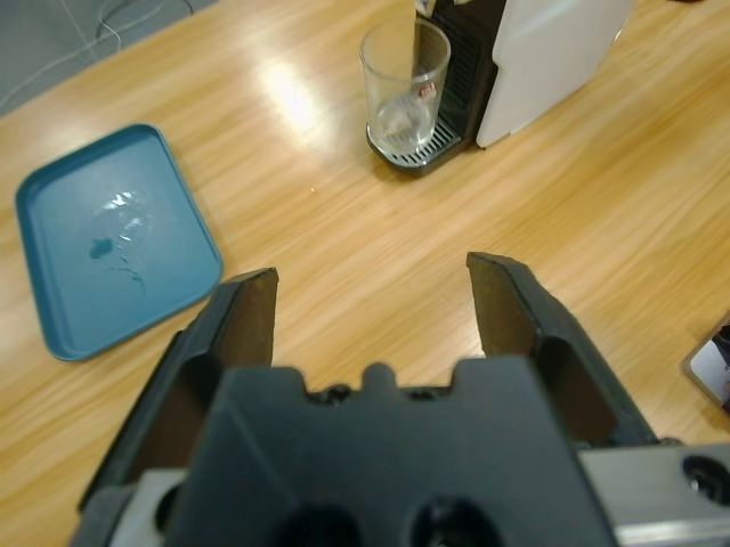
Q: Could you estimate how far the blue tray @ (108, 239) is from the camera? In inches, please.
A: 13in.
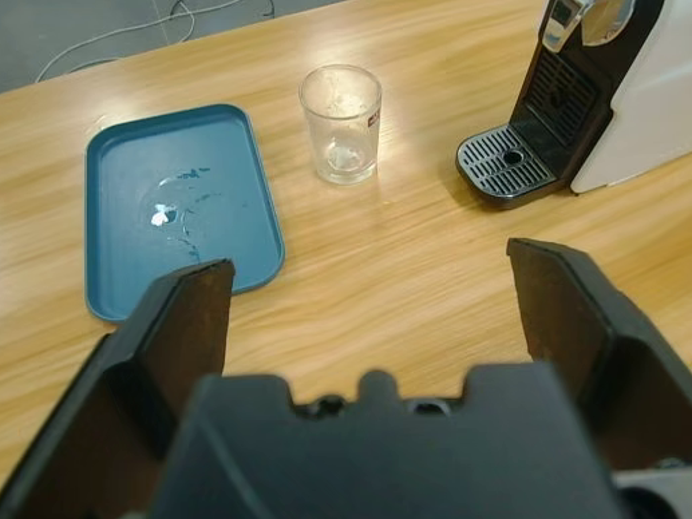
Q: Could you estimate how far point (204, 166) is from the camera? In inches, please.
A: 17in.
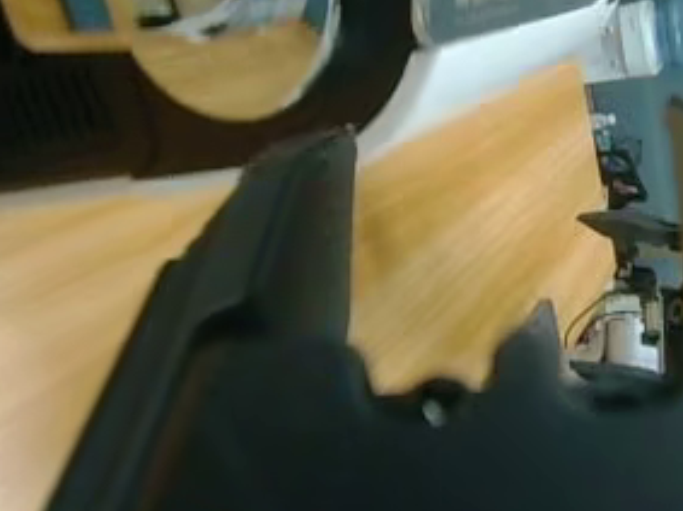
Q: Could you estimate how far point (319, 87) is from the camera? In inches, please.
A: 7in.
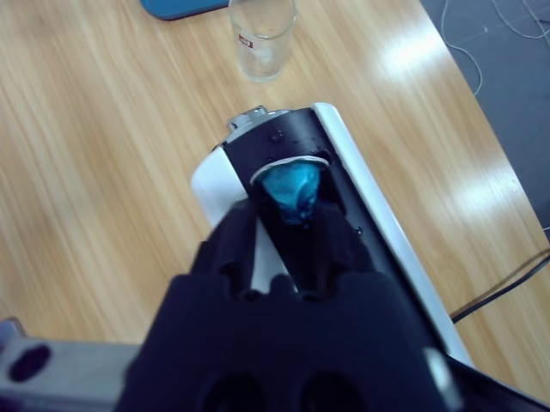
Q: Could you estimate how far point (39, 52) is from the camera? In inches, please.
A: 12in.
